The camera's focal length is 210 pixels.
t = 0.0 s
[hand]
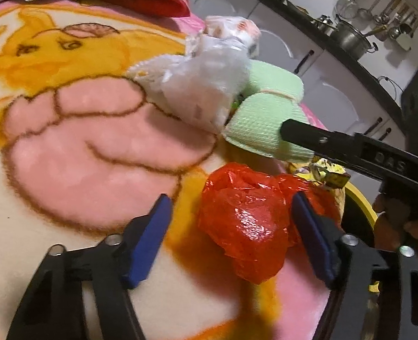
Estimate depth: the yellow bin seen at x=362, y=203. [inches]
16.6 inches.

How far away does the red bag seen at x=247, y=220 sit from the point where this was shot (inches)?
3.8 inches.

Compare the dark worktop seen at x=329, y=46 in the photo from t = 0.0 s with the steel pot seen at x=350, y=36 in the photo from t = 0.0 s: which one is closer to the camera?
The dark worktop.

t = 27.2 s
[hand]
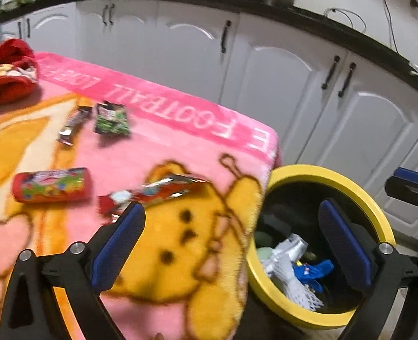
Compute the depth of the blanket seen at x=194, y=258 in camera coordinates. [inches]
6.7 inches.

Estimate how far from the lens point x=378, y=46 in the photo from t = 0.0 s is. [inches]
32.6 inches.

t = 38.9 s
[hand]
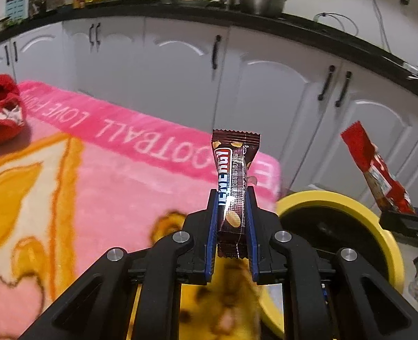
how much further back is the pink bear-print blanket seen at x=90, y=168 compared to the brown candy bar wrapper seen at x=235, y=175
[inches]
5.5 inches.

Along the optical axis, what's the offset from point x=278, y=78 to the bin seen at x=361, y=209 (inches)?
-12.6 inches.

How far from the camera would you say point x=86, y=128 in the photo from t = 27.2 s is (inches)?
10.1 inches.

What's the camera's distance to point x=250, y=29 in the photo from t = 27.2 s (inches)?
23.8 inches.

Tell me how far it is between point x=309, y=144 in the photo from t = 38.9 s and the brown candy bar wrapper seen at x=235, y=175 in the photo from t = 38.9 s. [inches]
27.7 inches.

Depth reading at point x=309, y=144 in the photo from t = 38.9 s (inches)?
28.3 inches.

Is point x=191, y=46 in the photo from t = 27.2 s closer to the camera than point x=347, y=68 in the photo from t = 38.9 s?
No.

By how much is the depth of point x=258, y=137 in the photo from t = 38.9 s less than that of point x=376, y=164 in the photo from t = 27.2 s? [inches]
19.4 inches.

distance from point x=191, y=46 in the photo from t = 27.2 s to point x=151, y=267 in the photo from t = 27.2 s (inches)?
32.7 inches.

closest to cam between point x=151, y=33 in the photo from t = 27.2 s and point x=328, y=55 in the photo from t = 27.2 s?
Point x=328, y=55 in the photo from t = 27.2 s.

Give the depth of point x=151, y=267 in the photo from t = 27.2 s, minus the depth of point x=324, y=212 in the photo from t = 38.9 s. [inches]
-7.2 inches.

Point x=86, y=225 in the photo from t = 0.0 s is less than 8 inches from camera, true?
Yes.

